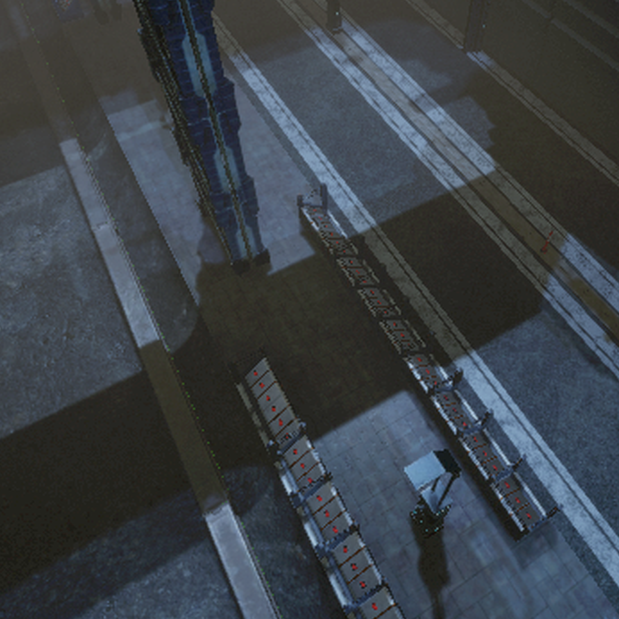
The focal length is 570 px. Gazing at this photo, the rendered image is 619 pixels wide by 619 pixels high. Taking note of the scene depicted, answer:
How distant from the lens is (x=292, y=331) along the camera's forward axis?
16385 millimetres

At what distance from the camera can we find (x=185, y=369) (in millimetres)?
17173

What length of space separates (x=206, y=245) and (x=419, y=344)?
7.29m

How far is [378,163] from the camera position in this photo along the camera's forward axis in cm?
1937

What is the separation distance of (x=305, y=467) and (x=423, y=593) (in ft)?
12.0

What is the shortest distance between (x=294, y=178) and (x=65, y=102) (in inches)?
439

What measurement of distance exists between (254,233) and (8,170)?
11.6 m

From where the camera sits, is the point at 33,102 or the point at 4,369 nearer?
the point at 4,369

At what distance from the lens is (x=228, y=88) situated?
1189 centimetres

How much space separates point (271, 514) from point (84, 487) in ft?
16.2

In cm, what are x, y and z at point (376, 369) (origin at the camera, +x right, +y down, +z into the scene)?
(187, 153, 1564)

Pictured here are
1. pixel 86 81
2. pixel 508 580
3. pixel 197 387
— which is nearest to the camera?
pixel 508 580

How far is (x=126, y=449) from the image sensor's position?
1629 centimetres

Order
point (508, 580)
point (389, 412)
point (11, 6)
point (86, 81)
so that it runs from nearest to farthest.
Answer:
point (508, 580) → point (389, 412) → point (86, 81) → point (11, 6)

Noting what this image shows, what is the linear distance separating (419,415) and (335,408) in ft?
7.12

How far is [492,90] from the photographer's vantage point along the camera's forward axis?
2091cm

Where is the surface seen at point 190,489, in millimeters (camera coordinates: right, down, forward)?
(-2957, 4481, 15635)

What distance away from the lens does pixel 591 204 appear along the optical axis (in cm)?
1783

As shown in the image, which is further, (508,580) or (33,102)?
(33,102)

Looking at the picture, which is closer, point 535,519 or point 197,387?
point 535,519

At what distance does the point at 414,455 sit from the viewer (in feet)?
47.4

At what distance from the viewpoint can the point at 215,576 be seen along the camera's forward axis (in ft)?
47.9

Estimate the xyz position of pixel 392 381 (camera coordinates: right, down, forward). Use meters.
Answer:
(2.28, 1.84, 15.43)
